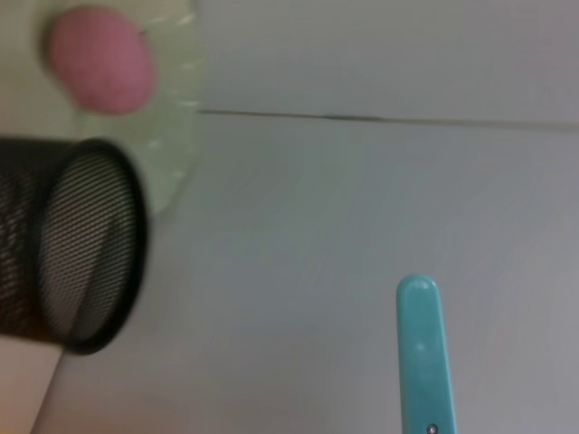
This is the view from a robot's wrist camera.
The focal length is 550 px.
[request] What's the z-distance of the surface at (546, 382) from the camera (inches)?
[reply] 13.8 inches.
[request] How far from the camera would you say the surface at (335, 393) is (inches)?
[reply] 14.1 inches.
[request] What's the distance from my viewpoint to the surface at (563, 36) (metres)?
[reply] 0.478 metres.
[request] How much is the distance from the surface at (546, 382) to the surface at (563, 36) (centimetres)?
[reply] 30.0 centimetres.
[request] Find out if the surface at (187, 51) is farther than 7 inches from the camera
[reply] Yes.
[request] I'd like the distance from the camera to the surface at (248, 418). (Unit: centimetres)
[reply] 35.3 centimetres.
